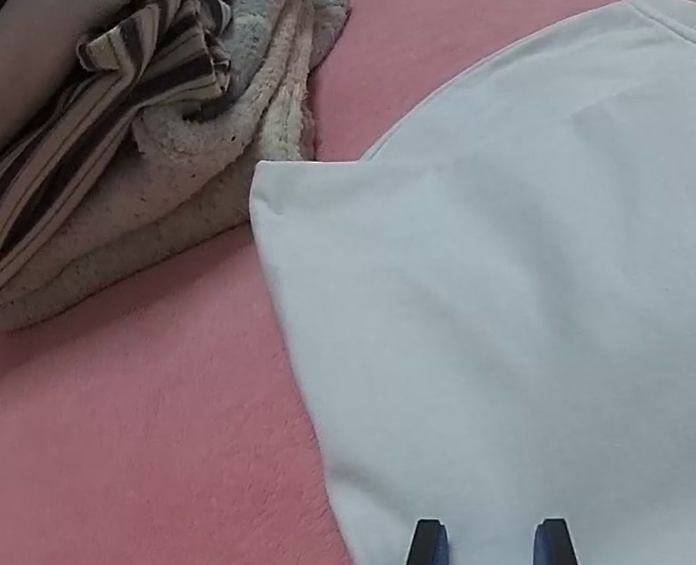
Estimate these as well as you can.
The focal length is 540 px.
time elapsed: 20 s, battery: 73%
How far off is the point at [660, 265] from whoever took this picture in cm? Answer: 13.1 centimetres.
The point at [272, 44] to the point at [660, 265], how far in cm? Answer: It comes to 22.8 centimetres.
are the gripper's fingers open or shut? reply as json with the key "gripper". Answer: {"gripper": "open"}
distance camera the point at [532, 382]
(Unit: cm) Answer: Maybe 12.8 centimetres.
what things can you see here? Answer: a piece of white fabric, a pile of folded cloths with a striped one on it, a pink surface, and the tips of two gripper fingers.
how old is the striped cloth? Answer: i can't tell its age from a photo.
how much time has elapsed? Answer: 20 s
